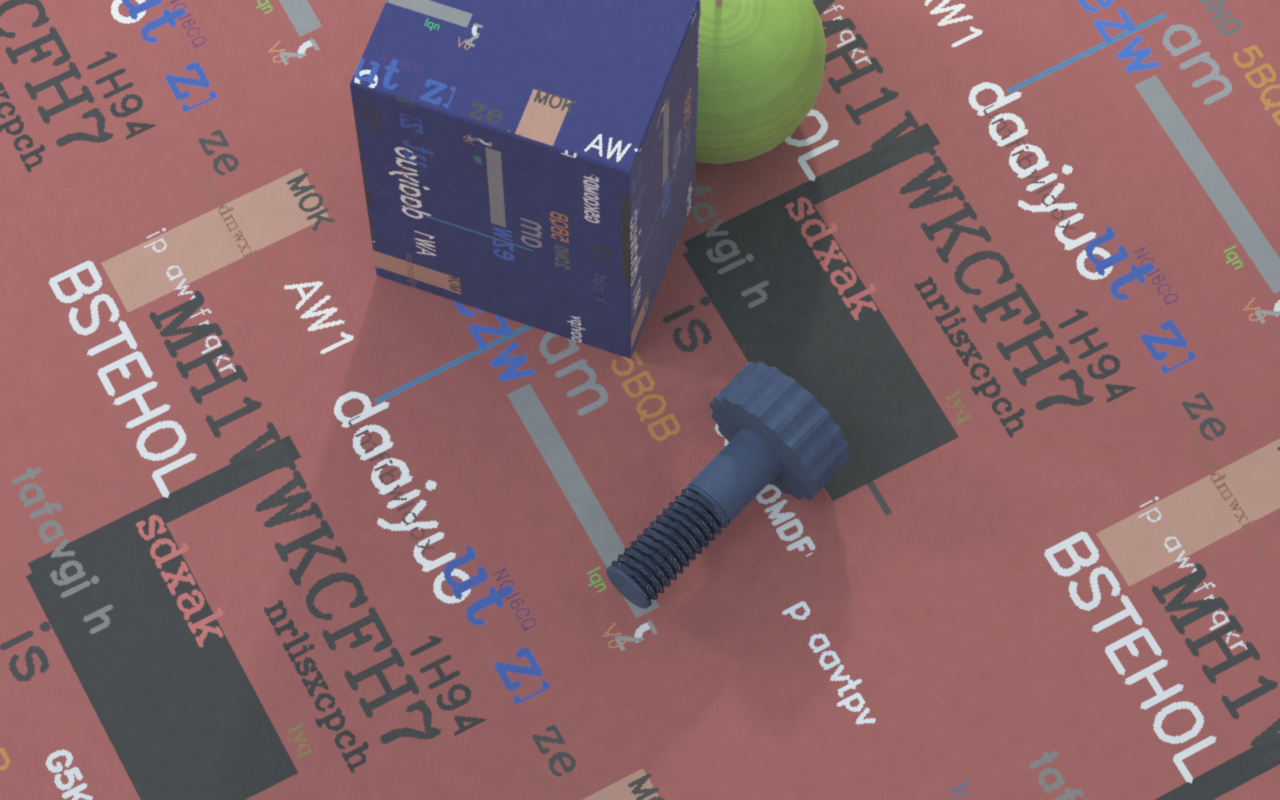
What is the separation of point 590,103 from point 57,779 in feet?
0.956

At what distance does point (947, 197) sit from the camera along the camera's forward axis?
4.591 ft

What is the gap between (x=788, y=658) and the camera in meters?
1.329

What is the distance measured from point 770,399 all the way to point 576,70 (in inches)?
5.40

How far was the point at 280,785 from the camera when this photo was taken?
131.1 cm

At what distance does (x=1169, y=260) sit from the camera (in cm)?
138.9

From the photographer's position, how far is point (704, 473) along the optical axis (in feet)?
4.340

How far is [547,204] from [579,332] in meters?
0.094

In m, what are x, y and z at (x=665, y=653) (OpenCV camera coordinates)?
(0.009, 0.086, 1.330)

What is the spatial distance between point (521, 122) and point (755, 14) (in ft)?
0.442

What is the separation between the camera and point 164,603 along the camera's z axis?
1.337 metres

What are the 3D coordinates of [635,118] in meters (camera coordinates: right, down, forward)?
(-0.001, -0.090, 1.249)

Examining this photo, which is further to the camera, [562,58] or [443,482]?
[443,482]

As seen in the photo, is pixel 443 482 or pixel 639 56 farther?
pixel 443 482

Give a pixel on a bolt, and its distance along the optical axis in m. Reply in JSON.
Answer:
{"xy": [753, 458], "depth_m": 1.323}

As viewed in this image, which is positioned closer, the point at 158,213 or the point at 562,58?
the point at 562,58

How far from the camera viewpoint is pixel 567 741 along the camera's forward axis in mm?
1317

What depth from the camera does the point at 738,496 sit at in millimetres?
1320
